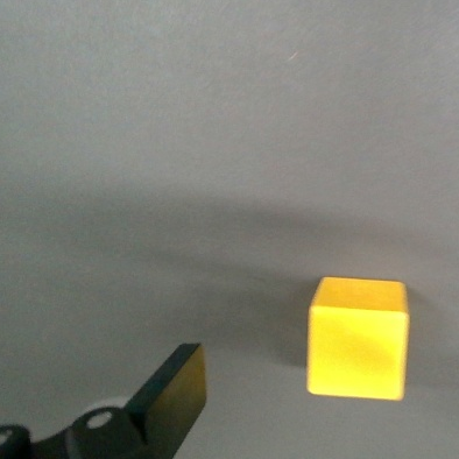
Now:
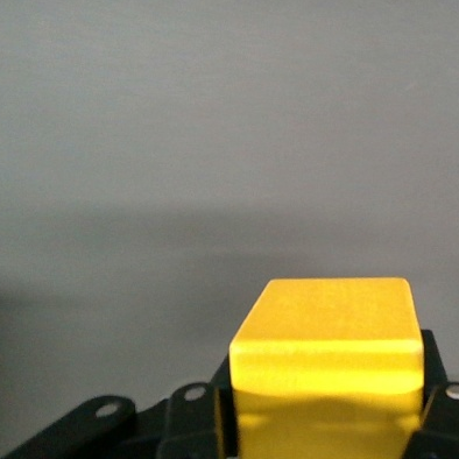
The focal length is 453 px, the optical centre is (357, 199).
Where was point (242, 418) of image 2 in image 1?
moved
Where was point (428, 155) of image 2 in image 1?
[296, 142]
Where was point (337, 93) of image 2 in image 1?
[204, 49]
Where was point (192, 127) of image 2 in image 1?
[29, 54]
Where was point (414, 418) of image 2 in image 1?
moved
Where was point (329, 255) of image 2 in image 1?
[164, 238]
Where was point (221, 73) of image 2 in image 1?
out of view
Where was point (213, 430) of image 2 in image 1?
on the gripper
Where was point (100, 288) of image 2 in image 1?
out of view
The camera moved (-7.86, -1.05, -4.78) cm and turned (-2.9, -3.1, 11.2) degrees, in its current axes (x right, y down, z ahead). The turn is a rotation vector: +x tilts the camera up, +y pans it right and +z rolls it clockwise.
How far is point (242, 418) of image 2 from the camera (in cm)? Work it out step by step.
Match in image 1: it moved, so can't triangulate
Estimated depth ≈ 11.7 cm
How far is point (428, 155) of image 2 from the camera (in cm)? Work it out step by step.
Match in image 1: (296, 142)
Lens distortion: small
Without the rotation = (296, 142) rotated by (2.9, 3.1, -11.2) degrees = (308, 130)
Parallax in x = 308 - 428 = -120 px
Pixels from centre = 308 - 357 = -49 px
Depth = (focal length · move right - pixels from centre · move ahead) / parallax = (453 · (-7.86) - (-49) · (-4.78)) / (-120) = (-3560.58 - 234.22) / (-120) = -3794.8 / (-120) = 31.6 cm
